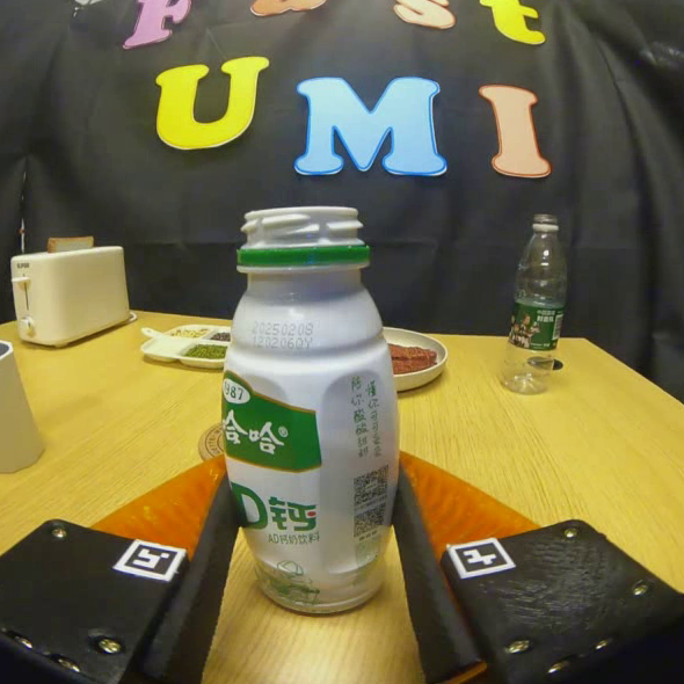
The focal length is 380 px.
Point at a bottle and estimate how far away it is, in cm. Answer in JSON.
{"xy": [307, 363], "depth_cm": 9.5}
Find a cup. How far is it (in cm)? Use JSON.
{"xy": [14, 450], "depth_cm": 19.3}
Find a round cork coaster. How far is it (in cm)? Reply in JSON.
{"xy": [210, 444], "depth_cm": 28.8}
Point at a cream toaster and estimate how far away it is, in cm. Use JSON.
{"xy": [71, 302], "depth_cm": 52.9}
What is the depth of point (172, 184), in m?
0.867
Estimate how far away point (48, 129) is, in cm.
87.3
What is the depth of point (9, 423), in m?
0.190
